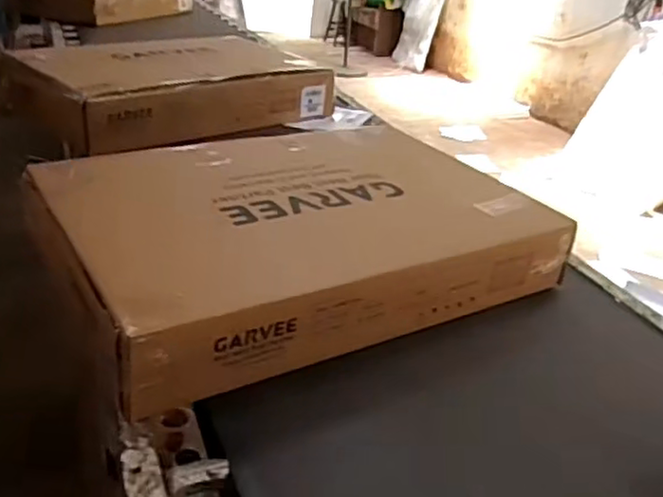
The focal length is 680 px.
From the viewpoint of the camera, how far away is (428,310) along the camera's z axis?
1150 millimetres

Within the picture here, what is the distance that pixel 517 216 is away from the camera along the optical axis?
50.03 inches

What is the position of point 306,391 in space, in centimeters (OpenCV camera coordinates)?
(-4.0, 23.1, 109.2)

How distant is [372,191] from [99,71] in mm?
1073

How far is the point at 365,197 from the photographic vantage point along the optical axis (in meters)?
1.253

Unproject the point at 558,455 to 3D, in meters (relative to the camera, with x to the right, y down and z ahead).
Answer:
(0.361, 0.330, 1.072)

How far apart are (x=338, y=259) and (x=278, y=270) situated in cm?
11.6

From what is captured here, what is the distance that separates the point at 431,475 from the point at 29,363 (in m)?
1.425

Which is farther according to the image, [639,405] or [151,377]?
[639,405]

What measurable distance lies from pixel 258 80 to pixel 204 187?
0.819 m

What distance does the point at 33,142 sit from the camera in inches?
92.45

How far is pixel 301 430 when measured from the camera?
3.530ft

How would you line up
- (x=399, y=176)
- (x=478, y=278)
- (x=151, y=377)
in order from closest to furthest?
1. (x=151, y=377)
2. (x=478, y=278)
3. (x=399, y=176)

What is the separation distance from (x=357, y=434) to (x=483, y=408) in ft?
0.714

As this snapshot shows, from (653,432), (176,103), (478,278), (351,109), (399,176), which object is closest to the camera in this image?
(653,432)

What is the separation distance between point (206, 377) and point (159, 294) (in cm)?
19.9

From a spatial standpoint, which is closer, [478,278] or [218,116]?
[478,278]

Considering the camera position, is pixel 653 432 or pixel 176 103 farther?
pixel 176 103

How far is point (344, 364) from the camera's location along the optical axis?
114.5cm

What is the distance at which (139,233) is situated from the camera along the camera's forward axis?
1099mm

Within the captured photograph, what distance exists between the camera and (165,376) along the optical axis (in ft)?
3.011

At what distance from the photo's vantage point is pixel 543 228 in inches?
49.87

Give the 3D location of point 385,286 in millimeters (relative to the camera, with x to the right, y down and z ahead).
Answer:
(86, 61, 1070)
